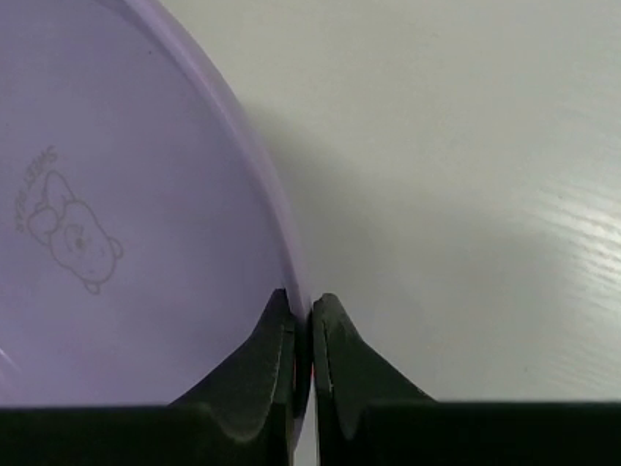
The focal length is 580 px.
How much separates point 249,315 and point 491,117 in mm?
151

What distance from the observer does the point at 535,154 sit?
24.3cm

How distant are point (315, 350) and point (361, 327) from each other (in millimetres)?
161

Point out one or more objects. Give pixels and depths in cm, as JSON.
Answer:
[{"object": "white worktop", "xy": [539, 82], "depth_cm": 24.4}]

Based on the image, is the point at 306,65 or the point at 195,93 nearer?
the point at 195,93

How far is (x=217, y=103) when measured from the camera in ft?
0.421

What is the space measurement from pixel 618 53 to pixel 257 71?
167 millimetres

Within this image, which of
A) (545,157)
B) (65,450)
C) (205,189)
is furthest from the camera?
(545,157)

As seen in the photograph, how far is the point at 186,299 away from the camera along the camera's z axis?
0.539 ft

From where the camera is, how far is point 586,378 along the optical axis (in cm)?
23.1

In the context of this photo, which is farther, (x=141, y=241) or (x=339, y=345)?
(x=141, y=241)

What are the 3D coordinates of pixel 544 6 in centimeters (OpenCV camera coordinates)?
(10.1, -9.8, 24.4)

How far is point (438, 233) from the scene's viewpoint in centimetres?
25.6

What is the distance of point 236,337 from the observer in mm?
166

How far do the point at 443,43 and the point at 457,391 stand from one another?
15.6cm

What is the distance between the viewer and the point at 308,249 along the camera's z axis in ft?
0.918

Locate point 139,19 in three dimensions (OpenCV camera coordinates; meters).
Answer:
(-0.039, -0.048, 0.130)

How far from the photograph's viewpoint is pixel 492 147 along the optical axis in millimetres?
250
